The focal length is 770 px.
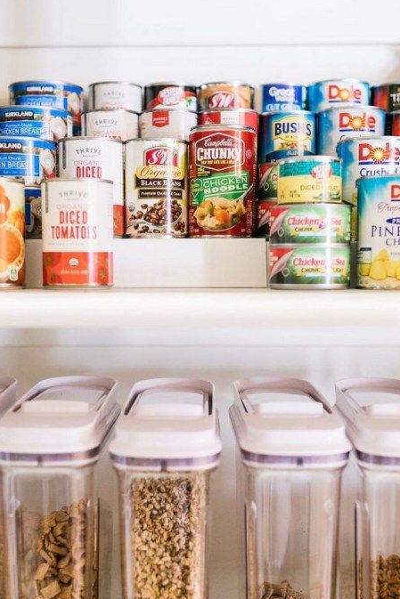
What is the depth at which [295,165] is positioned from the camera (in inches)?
33.9

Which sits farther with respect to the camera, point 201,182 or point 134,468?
point 201,182

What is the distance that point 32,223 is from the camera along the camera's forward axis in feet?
3.21

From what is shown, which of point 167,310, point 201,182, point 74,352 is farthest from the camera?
point 74,352

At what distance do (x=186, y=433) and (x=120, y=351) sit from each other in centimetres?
44

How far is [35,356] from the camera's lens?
1.17 metres

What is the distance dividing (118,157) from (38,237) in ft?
0.48

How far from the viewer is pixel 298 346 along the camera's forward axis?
116cm

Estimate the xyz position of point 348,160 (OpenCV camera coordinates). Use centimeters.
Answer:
(18, -17, 94)

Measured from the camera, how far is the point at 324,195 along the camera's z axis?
2.82 feet

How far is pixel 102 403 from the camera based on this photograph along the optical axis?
0.86 meters

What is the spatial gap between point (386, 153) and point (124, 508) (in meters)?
0.52

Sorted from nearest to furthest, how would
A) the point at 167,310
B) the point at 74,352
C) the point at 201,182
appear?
the point at 167,310
the point at 201,182
the point at 74,352

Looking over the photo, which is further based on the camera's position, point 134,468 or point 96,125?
point 96,125

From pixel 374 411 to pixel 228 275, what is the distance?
0.26 metres

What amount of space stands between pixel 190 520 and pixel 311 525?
0.13m

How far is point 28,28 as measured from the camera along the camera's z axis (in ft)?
3.80

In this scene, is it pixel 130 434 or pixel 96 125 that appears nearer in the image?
pixel 130 434

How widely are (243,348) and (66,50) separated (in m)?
0.52

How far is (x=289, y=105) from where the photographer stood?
106 cm

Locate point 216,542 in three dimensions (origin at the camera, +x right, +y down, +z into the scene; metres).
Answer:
(0.02, 0.36, 1.11)

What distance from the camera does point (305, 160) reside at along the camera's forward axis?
86 cm

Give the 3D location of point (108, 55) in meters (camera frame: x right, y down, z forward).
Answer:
(-0.14, -0.36, 1.16)
